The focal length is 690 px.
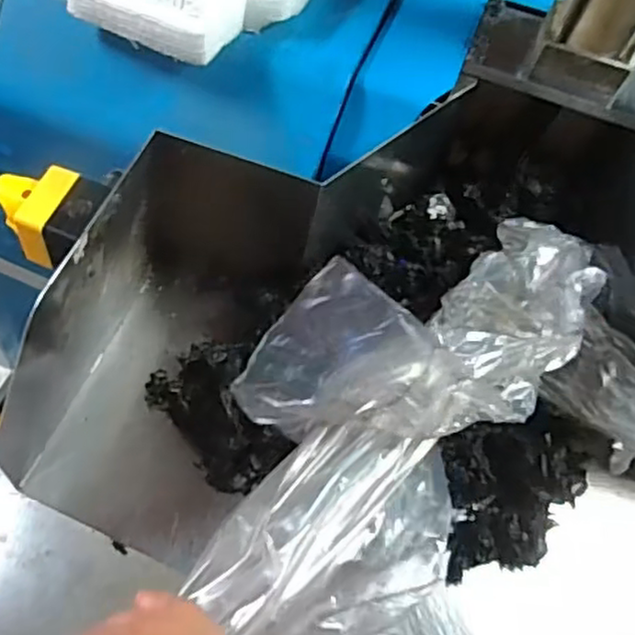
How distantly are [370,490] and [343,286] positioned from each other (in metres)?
0.178

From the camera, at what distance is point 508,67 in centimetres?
81.7

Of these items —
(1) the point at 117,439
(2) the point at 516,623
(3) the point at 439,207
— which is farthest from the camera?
(2) the point at 516,623

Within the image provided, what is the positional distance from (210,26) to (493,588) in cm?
207.9

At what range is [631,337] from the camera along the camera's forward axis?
75.6 cm

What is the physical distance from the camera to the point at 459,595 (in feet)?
7.556

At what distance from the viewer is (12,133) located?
779 mm

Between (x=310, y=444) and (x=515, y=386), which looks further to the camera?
(x=515, y=386)

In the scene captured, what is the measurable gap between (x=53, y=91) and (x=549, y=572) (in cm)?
199.7

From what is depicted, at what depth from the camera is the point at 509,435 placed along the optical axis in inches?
28.53

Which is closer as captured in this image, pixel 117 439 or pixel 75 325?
pixel 75 325

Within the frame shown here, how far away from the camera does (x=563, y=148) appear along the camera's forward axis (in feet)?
3.362

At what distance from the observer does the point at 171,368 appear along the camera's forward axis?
76.3cm

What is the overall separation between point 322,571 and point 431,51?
531 millimetres

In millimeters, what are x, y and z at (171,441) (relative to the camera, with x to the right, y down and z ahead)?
(-157, 132, 732)

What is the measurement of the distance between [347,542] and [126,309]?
0.364m

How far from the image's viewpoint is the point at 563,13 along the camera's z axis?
721mm

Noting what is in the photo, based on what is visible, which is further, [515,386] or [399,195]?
[399,195]

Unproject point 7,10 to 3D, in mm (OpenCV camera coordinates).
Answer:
(-343, -341, 710)

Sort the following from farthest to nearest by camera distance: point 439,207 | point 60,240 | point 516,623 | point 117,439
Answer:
point 516,623, point 439,207, point 117,439, point 60,240

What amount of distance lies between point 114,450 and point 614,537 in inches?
68.75

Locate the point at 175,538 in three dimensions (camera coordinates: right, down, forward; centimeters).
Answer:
(-14.0, 21.7, 68.0)

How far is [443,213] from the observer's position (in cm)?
81.5
